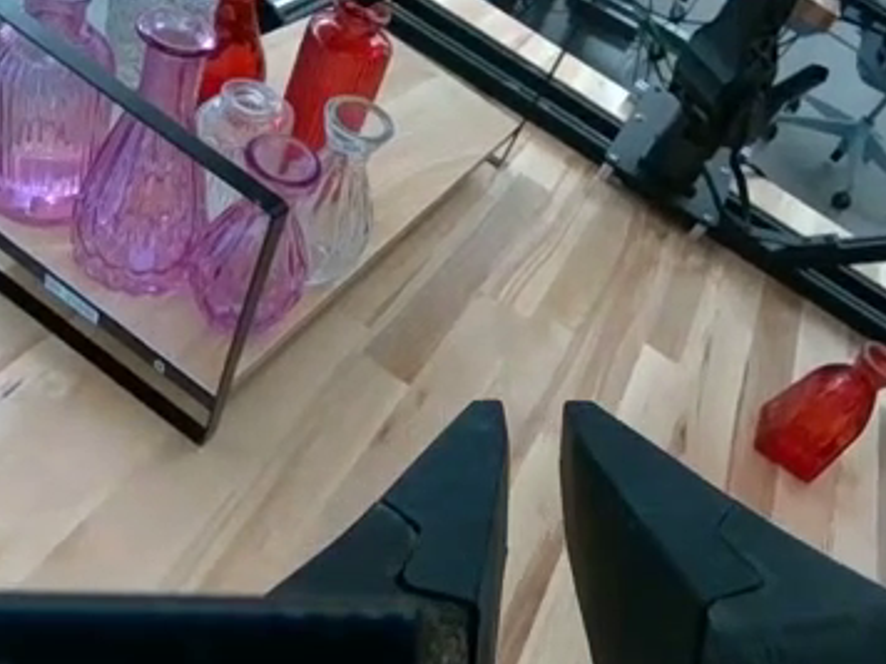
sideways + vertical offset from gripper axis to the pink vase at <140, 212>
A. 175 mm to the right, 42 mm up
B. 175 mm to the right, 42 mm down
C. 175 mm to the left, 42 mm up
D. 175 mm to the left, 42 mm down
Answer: D. 175 mm to the left, 42 mm down
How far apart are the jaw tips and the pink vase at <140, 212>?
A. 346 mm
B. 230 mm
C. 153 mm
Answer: A. 346 mm
